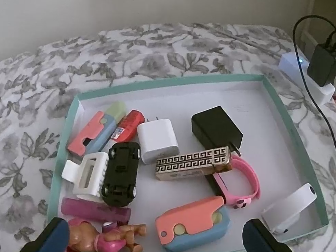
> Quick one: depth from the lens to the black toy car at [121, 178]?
approx. 21.5 centimeters
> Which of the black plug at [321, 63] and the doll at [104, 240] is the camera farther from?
the black plug
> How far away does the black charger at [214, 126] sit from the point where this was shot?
approx. 22.6 centimeters
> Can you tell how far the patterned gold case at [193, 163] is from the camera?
approx. 20.7 centimeters
